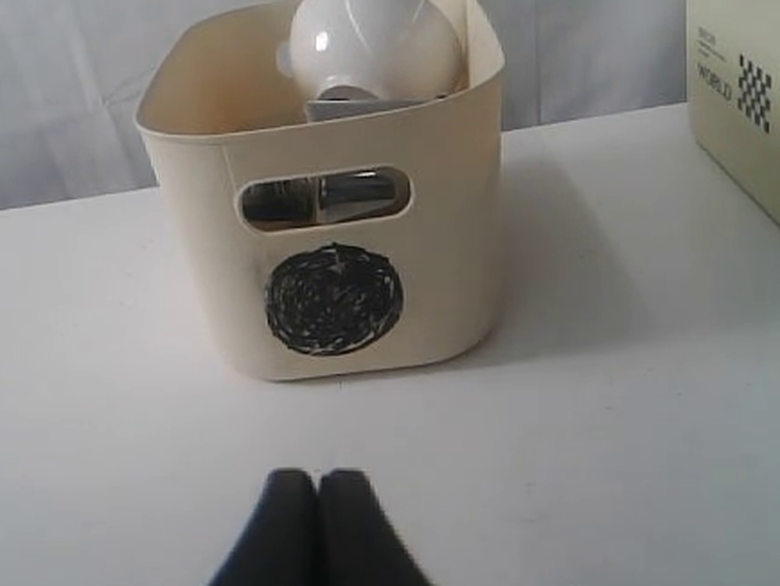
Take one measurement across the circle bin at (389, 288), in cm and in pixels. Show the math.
Real size ≈ 15.4 cm
Edges: (170, 210), (499, 160)
Size in the image = sqrt((499 - 170)^2 + (210 - 160)^2) = 333 px
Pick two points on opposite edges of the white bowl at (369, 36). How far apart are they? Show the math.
Real size ≈ 10.2 cm
Edges: (290, 39), (457, 39)
Size in the image = 457 - 290 = 167 px
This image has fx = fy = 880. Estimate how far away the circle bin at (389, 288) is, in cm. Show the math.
Distance from the camera = focal length * real size / size in the image = 880 * 15.4 / 333 = 40.7 cm
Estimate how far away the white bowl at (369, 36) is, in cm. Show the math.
Distance from the camera = focal length * real size / size in the image = 880 * 10.2 / 167 = 53.7 cm
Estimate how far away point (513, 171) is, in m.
0.65
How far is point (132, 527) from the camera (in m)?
0.39
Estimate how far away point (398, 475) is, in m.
0.39
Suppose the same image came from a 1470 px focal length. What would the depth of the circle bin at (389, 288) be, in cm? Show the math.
Distance from the camera = focal length * real size / size in the image = 1470 * 15.4 / 333 = 68.0 cm
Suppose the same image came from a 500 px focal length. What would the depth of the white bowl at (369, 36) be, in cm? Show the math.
Distance from the camera = focal length * real size / size in the image = 500 * 10.2 / 167 = 30.5 cm
